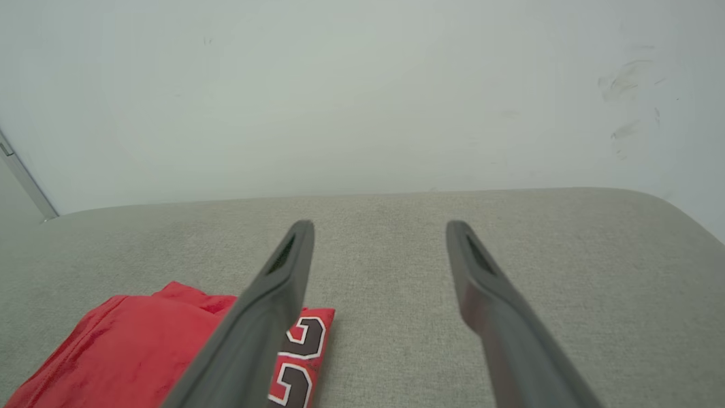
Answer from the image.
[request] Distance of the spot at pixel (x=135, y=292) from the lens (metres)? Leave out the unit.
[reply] 0.382
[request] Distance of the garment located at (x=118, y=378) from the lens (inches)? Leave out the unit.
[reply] 9.7
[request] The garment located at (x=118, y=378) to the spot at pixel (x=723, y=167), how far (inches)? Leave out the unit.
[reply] 37.5
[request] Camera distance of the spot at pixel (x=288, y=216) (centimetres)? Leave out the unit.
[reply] 49.2
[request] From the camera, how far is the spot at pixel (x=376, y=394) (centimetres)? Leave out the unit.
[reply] 24.5
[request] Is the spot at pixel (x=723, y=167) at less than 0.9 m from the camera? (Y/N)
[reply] Y
